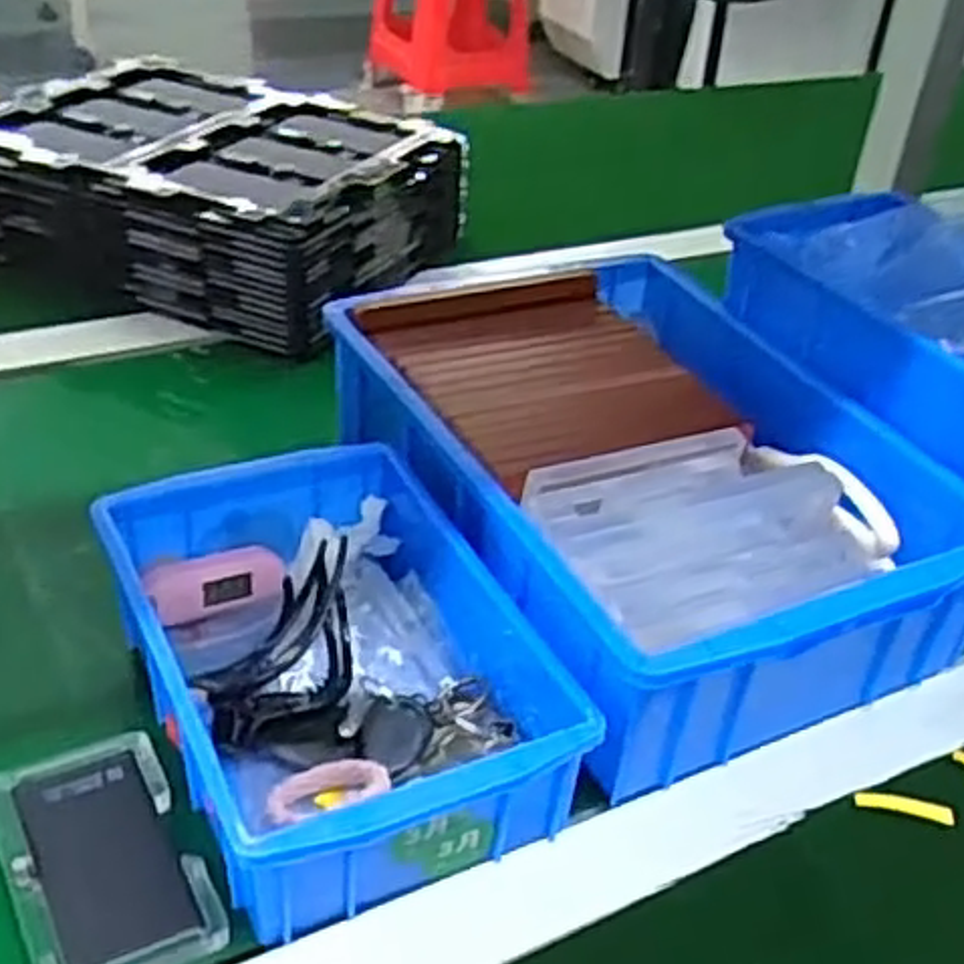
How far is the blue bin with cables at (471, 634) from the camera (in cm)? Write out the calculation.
Edge pixels: (262, 457), (432, 881)
True size ~ 18.2 cm
Apparent size = sqrt((432 - 262)**2 + (881 - 457)**2) = 457 px
Focal length ~ 1180 px
Distance = focal length * true size / apparent size = 1180 * 18.2 / 457 = 47.0 cm
